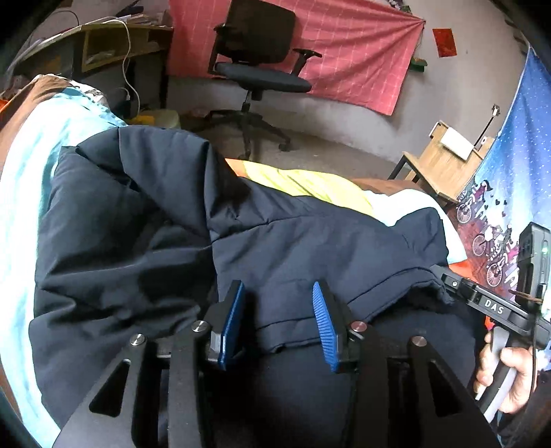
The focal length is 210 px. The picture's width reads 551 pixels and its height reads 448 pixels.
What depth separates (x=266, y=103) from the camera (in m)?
1.375

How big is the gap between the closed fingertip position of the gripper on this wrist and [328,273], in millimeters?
35

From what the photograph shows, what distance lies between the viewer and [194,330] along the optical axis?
0.235 feet

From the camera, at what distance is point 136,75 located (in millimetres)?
932

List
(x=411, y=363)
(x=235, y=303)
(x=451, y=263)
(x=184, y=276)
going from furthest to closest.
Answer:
(x=451, y=263), (x=184, y=276), (x=235, y=303), (x=411, y=363)

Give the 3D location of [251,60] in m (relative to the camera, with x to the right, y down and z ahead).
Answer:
(-0.154, -1.058, 0.986)

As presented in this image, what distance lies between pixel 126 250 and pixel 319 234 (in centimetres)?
13.6

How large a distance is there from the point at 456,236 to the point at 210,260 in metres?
0.506

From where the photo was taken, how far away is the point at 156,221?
0.448 feet

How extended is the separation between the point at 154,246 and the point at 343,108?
1.791 metres

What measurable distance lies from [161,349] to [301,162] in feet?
4.398

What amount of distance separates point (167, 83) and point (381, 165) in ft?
6.227

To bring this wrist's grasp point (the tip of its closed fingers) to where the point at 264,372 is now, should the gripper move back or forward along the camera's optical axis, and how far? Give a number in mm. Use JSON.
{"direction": "back", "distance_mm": 32}

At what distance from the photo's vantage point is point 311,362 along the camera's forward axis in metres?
0.104

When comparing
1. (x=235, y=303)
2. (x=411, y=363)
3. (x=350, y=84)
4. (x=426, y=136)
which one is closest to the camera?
(x=411, y=363)

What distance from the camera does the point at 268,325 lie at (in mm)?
111

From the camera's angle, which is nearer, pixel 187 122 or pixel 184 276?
pixel 184 276

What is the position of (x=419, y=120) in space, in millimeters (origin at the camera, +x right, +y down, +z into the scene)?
(1395, -1095, 1523)

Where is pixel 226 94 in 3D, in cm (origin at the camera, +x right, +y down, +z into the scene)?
(-35.5, -97.3, 124.8)

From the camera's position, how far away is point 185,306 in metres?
0.119

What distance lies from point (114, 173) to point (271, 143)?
133.2 centimetres

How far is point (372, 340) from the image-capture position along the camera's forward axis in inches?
2.61

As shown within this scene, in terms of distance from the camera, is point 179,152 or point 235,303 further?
point 179,152

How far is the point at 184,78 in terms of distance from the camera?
1078 mm

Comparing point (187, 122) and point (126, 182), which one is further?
point (187, 122)

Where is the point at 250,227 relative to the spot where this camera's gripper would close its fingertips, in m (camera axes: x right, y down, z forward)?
(-0.019, -0.038, 0.021)

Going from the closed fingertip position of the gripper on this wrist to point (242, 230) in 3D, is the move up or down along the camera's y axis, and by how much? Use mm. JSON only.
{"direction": "up", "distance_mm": 36}
